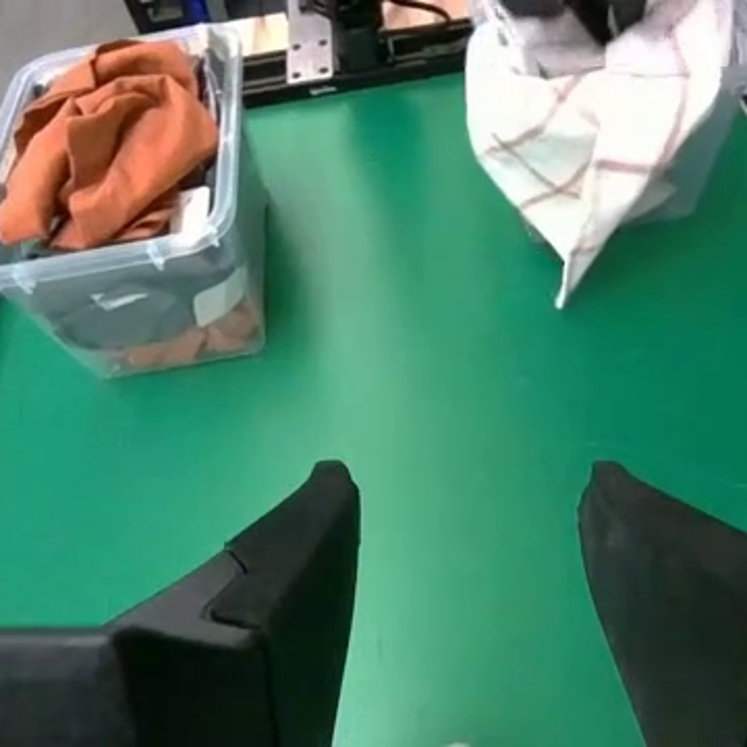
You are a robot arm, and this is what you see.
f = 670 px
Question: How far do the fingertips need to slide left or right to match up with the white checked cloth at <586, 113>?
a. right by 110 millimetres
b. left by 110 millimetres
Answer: a.

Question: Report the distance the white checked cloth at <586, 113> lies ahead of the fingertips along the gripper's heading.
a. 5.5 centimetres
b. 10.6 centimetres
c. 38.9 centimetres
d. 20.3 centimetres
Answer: c.

